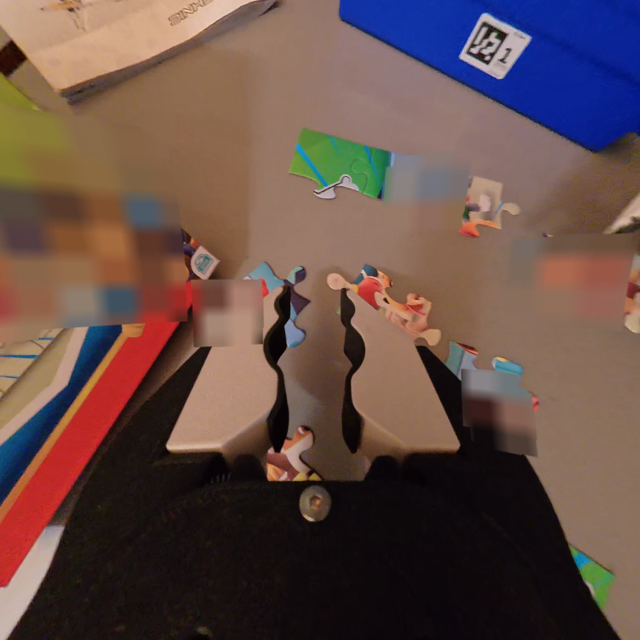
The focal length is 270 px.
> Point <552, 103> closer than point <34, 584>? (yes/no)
no
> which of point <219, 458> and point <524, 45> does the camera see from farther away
point <524, 45>
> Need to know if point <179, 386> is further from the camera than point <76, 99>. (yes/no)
no
